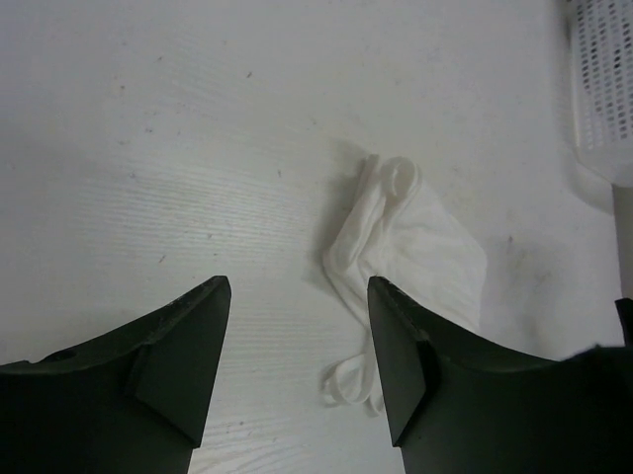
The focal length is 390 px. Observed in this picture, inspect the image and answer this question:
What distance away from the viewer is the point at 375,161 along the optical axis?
0.959ft

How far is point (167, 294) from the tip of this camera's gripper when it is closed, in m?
0.087

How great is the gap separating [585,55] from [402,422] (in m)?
0.707

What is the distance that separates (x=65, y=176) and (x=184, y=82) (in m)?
0.084

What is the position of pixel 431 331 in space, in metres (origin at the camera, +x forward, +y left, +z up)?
(0.089, -0.028, -0.021)

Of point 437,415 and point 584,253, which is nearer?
point 437,415

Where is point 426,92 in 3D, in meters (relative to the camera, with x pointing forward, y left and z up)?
(0.360, -0.110, 0.141)

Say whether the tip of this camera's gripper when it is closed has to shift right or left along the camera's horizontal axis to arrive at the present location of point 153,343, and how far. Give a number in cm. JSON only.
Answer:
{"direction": "left", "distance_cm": 2.9}

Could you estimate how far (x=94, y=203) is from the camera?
7.26 inches

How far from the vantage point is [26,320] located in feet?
0.538

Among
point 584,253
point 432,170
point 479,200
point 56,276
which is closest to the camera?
point 56,276

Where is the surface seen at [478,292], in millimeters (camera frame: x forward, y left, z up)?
(328, -144, -43)

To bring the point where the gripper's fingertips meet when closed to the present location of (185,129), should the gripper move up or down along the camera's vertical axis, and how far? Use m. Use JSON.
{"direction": "up", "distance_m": 0.080}

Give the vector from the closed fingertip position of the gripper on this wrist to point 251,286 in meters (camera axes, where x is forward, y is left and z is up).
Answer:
(0.081, 0.029, -0.010)

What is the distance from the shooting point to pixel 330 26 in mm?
293

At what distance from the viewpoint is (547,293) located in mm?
468

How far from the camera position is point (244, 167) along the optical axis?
0.773 ft

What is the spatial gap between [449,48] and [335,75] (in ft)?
0.579

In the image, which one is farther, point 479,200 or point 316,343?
point 479,200

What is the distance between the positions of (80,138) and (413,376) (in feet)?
0.603

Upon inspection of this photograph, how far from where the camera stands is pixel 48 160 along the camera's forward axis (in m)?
0.175

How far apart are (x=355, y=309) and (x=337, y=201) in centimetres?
7.9

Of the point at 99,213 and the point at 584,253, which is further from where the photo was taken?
the point at 584,253

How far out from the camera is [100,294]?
182 mm

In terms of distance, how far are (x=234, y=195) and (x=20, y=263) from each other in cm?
11.0

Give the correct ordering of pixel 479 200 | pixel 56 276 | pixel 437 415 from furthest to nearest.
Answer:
pixel 479 200, pixel 56 276, pixel 437 415

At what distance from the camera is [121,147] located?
194 millimetres
